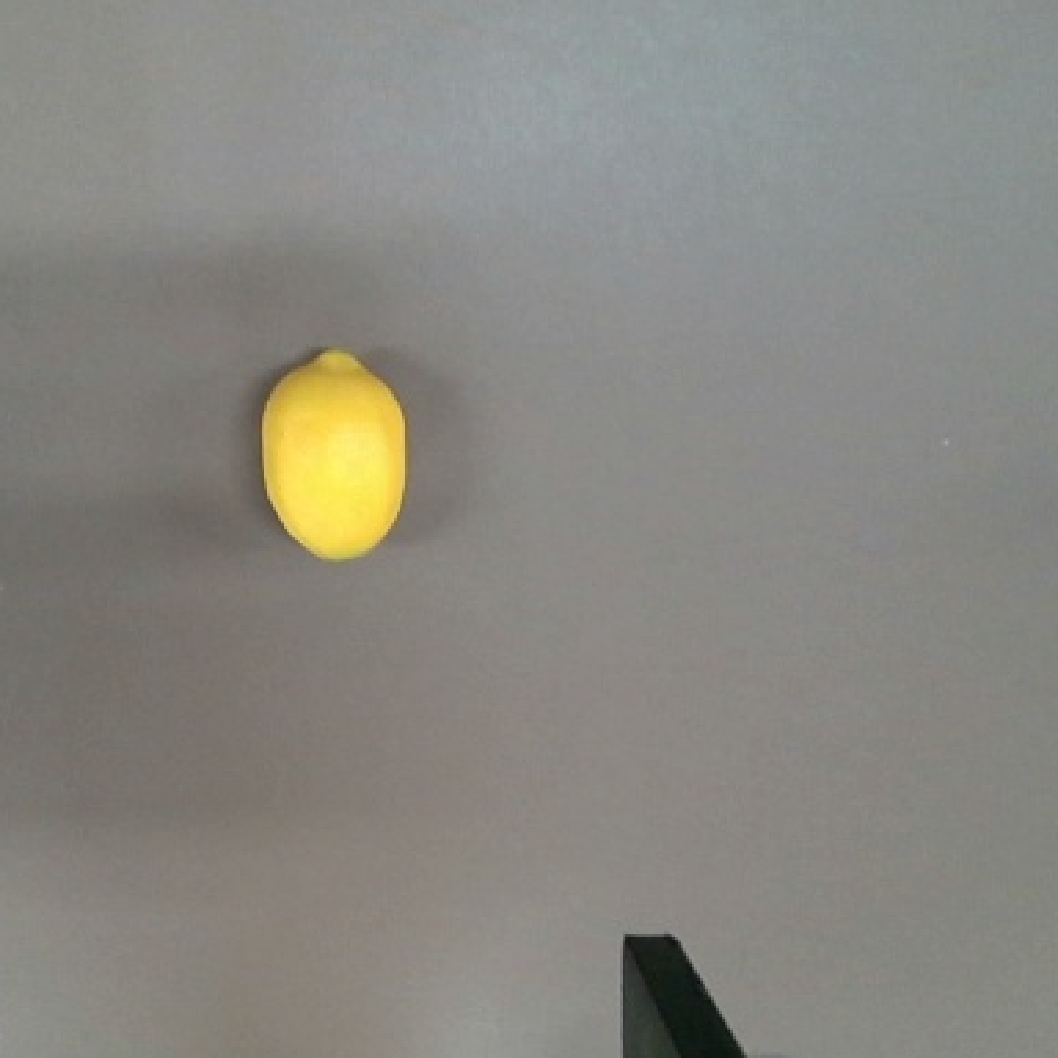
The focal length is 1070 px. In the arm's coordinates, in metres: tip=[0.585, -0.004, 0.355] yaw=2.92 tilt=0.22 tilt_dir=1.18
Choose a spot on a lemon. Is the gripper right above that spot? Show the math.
Lemon: pixel (332, 420)
Where the gripper would land: (372, 479)
Error right in the image ≈ -0.017 m
Error up in the image ≈ 0.025 m
Image right, in the arm's axes = (cos(yaw), sin(yaw)) = (cos(2.92), sin(2.92)) = (-0.976, 0.220)
Image up, in the arm's axes = (-sin(yaw), cos(yaw)) = (-0.220, -0.976)
Move = error right × image right + error up × image up = -0.017 × (-0.976, 0.220) + 0.025 × (-0.220, -0.976) = (0.011, -0.028) m
Target = tip + move = (0.585, -0.004) + (0.011, -0.028) = (0.596, -0.032) m
Distance to move = √(0.011² + (-0.028)²) = 0.030 m
Lined up (within 0.02 m)? 0.030 ≥ 0.02, so no
